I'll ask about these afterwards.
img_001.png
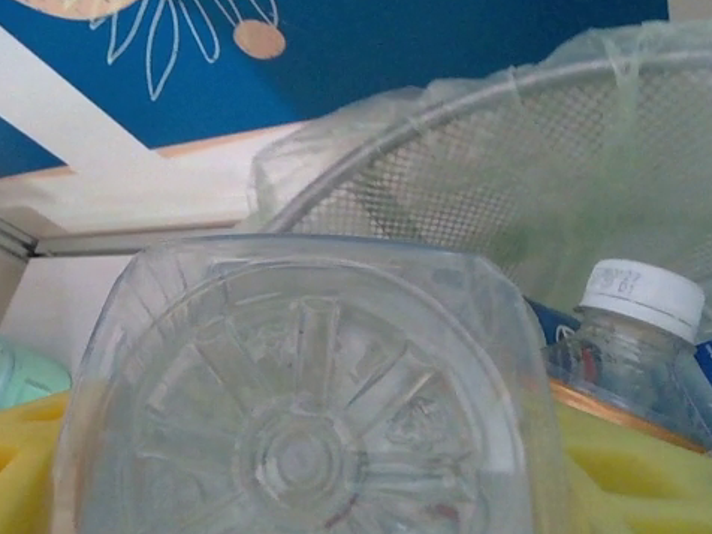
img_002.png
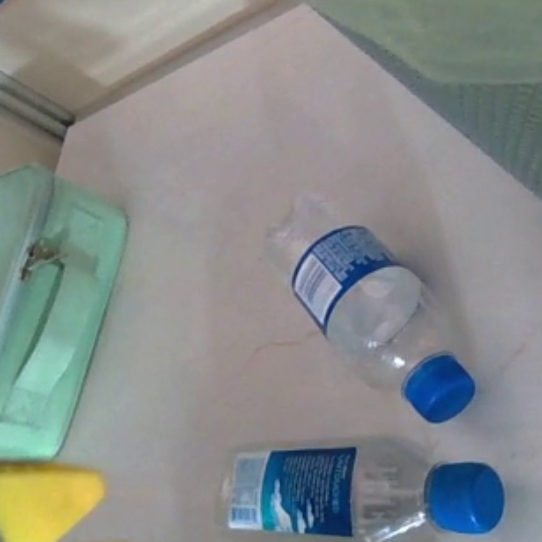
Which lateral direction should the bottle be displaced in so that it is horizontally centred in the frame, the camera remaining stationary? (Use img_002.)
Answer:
Left
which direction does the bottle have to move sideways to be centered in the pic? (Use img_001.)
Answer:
Left
